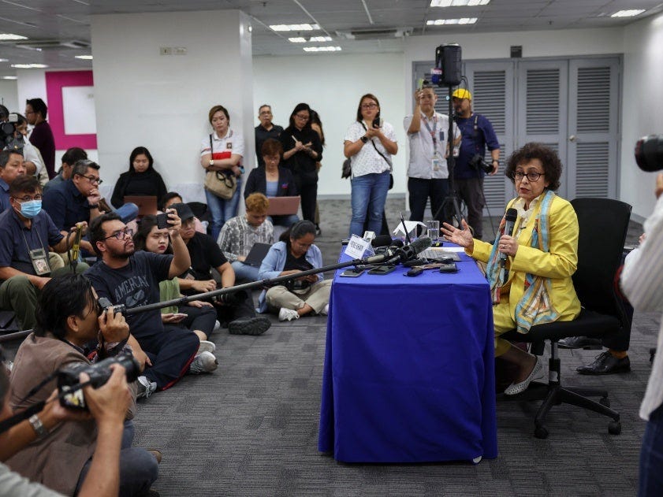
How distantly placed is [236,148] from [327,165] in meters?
6.27

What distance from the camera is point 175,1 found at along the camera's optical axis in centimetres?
754

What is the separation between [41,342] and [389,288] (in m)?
1.24

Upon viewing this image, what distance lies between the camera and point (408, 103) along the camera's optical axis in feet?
34.6

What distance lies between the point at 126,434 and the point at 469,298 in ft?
4.37

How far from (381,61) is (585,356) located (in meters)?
10.2

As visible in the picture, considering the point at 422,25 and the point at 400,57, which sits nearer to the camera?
the point at 422,25

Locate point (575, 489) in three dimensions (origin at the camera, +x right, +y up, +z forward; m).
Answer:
(0.89, -0.88, 2.82)

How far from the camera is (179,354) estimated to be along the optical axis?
4119mm

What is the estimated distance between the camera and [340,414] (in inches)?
117

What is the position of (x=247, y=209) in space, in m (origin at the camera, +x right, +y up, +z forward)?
(-0.68, 0.31, 6.18)

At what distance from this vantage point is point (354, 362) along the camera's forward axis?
2.93 meters

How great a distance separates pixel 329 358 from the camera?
3.01 meters

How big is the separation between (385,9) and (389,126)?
1921 mm

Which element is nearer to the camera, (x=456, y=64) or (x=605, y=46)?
(x=456, y=64)

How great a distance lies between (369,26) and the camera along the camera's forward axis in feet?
32.8

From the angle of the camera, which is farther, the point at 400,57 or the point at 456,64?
the point at 400,57

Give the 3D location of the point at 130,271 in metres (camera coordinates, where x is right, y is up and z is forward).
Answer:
(-1.01, -0.12, 3.88)

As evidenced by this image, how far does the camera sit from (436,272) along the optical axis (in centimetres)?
311

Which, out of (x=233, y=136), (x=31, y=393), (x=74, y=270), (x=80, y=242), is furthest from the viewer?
(x=233, y=136)

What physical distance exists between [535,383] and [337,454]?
1.14 metres

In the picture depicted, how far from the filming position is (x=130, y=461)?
8.49 feet

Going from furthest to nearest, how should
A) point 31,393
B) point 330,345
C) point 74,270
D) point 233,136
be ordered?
point 233,136 > point 74,270 > point 330,345 > point 31,393
